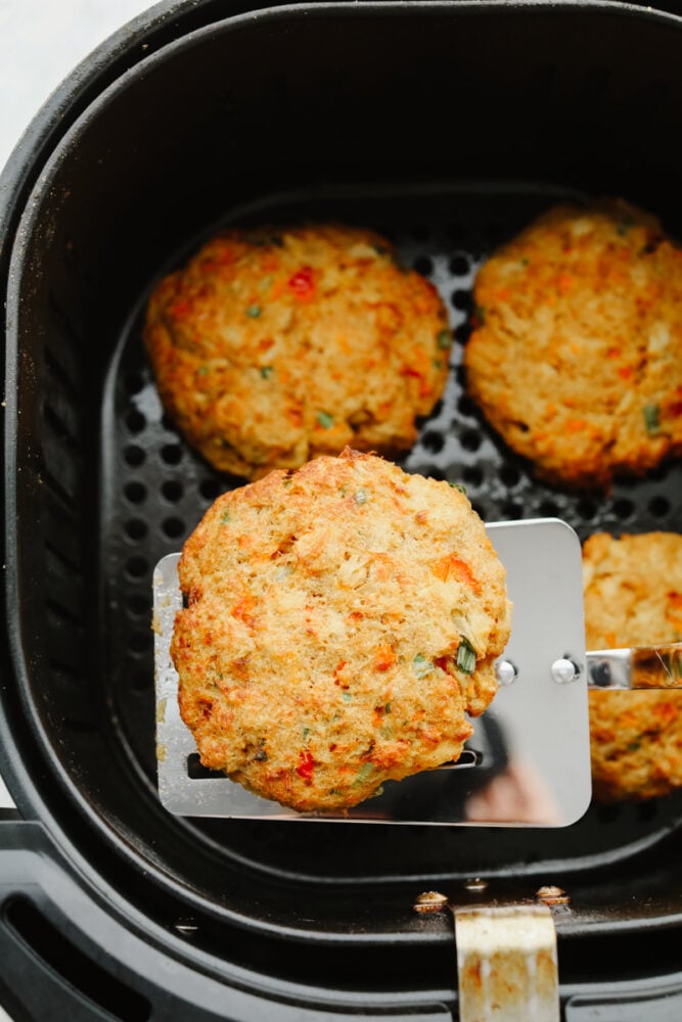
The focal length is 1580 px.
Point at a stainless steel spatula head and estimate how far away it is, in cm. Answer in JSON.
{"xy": [503, 739], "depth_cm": 38.1}
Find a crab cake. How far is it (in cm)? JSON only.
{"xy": [336, 631], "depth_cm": 33.9}
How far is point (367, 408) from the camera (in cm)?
41.1
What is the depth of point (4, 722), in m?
0.341
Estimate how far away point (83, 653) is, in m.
0.414
